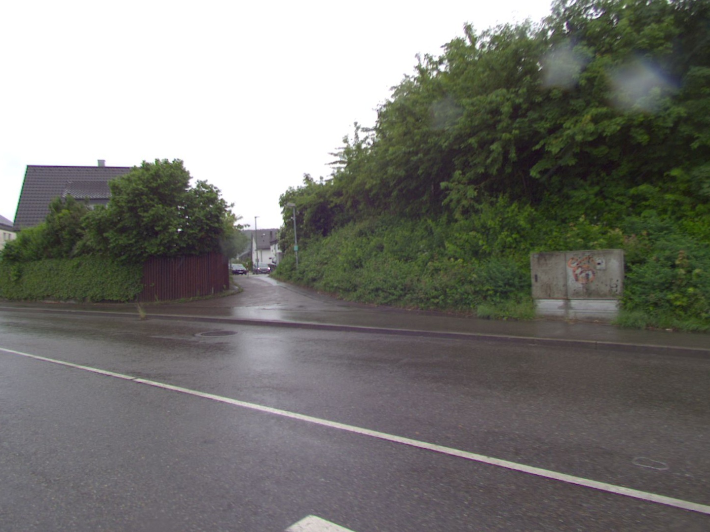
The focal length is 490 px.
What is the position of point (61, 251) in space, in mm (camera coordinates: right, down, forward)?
(-12648, -592, 20242)

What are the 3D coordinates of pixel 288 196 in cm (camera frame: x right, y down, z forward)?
(-409, -413, 2996)

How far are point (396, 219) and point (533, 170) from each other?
589 cm

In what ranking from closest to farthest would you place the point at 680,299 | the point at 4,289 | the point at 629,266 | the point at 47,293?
the point at 680,299, the point at 629,266, the point at 47,293, the point at 4,289

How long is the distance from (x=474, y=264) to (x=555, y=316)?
2.50 metres

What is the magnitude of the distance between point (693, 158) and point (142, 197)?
666 inches

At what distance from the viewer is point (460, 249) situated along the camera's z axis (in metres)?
13.8

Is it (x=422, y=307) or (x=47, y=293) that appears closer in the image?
(x=422, y=307)

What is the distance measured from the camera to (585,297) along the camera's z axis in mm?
11831

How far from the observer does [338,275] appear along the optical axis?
18.4 m

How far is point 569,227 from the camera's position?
1383cm

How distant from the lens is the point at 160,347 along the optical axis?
18346mm

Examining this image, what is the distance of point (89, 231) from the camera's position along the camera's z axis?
63.9 feet

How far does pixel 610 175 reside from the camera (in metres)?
13.6

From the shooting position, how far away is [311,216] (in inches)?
1088

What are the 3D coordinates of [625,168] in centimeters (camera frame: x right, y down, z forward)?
(826, -291, 1581)

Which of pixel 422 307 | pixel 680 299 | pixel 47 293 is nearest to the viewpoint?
pixel 680 299

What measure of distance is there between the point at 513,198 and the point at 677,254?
5212 millimetres

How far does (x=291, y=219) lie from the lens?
96.4ft

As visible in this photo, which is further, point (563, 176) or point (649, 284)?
point (563, 176)

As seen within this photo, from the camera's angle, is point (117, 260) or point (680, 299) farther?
point (117, 260)

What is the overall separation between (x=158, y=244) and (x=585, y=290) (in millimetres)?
13788

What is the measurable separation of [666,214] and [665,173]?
185cm
